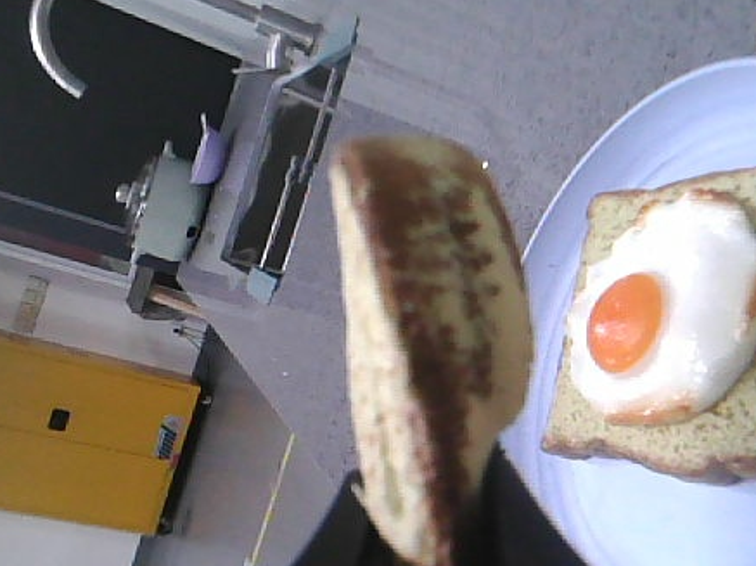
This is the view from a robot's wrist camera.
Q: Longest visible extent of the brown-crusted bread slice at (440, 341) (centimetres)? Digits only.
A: 4.7
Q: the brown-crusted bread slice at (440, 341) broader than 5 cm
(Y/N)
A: N
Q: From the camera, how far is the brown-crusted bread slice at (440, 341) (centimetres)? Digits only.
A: 9.3
